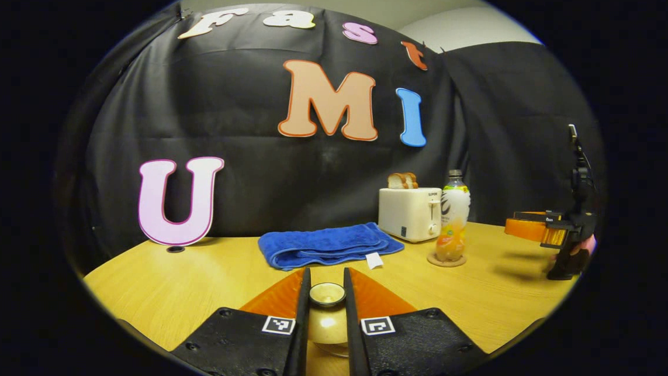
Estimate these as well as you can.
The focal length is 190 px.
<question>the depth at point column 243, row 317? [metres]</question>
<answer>0.060</answer>
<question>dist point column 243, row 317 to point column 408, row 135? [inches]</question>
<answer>36.4</answer>
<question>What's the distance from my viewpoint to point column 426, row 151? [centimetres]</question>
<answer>89.5</answer>
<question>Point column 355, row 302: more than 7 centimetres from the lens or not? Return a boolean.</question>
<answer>True</answer>
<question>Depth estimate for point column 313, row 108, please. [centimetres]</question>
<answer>58.5</answer>
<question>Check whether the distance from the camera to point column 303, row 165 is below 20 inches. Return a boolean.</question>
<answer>False</answer>
